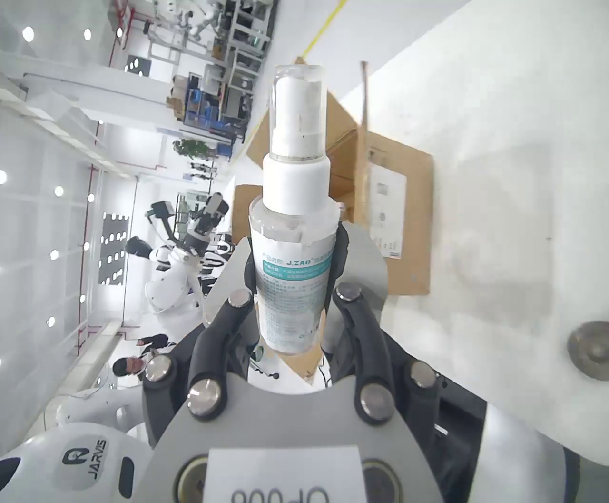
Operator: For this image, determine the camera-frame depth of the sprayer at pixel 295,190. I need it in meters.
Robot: 0.112 m.
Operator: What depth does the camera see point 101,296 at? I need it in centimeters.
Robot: 753.6 cm.
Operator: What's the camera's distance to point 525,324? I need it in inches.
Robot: 9.6 in.
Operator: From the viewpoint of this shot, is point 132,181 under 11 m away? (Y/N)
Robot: Y.
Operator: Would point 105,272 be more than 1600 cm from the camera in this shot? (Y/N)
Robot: N.
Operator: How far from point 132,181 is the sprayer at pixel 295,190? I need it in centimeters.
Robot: 941.9 cm.
